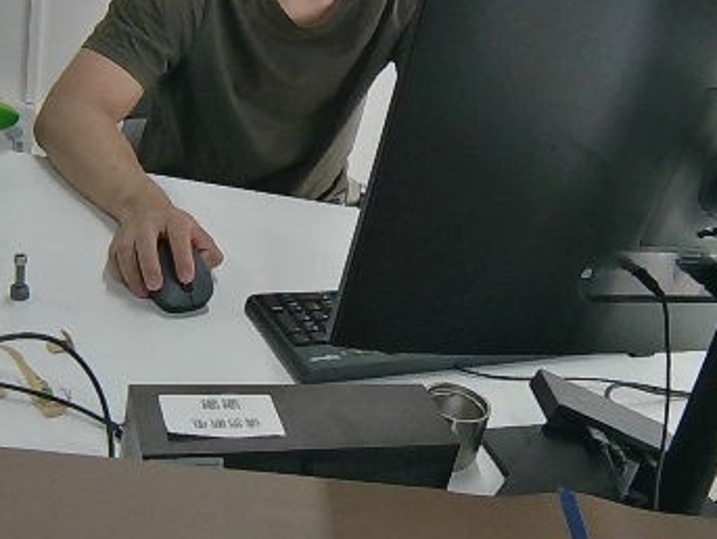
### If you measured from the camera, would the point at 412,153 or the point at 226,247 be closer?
point at 412,153

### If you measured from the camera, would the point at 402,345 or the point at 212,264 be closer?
point at 402,345

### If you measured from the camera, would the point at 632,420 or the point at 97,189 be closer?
point at 632,420

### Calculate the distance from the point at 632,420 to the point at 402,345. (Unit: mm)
270

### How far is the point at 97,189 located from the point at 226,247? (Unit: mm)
152

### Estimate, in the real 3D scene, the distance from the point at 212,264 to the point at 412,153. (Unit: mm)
420

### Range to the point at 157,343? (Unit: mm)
863

